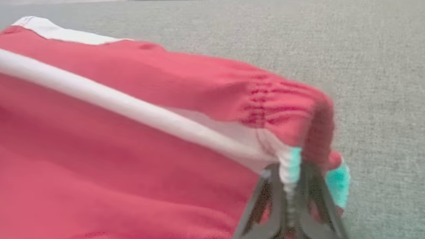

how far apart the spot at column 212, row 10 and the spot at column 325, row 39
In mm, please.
About 115 mm.
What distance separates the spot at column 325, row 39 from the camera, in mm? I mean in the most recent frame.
About 233 mm.
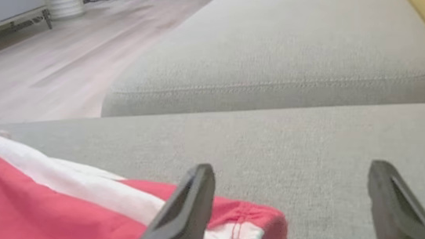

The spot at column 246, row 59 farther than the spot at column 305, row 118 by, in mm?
About 252 mm.
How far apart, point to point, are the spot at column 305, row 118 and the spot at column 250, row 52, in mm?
About 288 mm.
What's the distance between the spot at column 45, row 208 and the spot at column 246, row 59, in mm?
About 415 mm.
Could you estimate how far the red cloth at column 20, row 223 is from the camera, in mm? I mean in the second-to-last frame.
About 145 mm.
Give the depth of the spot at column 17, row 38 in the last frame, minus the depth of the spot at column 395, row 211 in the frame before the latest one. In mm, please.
2923 mm.
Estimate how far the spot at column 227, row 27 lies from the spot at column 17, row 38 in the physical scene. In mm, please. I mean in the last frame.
About 2732 mm.
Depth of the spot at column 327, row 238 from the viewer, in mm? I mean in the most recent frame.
About 191 mm.
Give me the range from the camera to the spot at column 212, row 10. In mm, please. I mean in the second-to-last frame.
About 317 mm.
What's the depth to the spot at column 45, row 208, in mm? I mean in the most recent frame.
About 225 mm.
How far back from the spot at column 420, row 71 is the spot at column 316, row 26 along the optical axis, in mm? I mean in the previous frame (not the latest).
About 70 mm.
